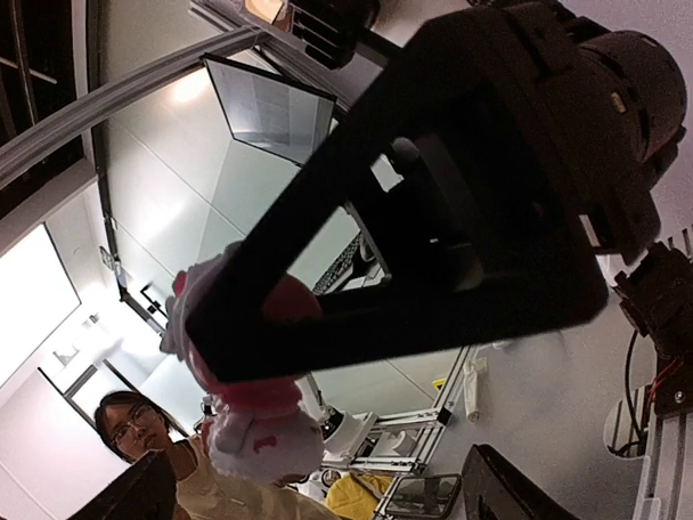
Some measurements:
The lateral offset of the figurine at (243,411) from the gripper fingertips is 17 millimetres left.
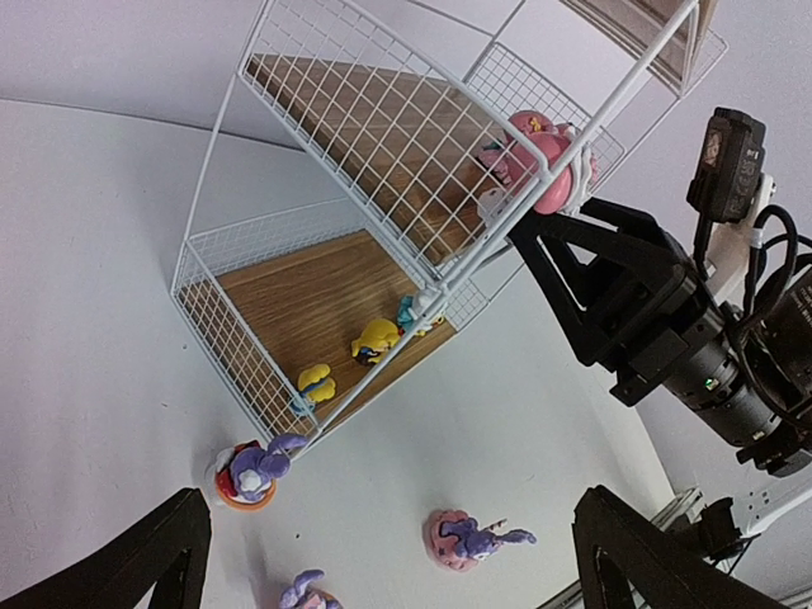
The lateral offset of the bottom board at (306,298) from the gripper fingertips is 96 millimetres left.
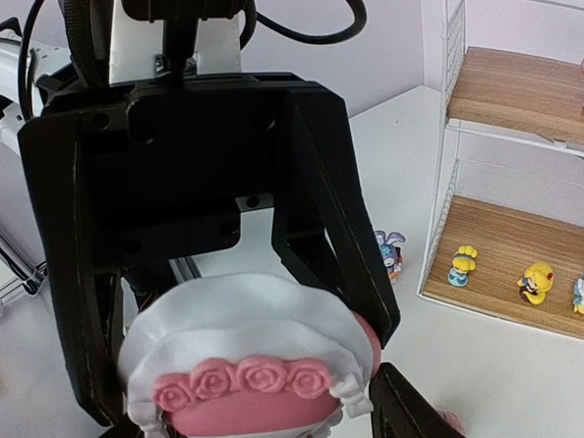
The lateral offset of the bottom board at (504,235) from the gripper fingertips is 321 millimetres right.
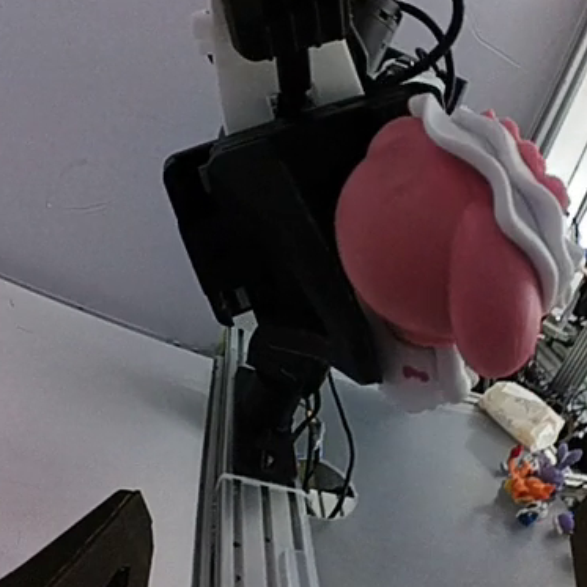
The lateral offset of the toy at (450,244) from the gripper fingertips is 14 millimetres right.
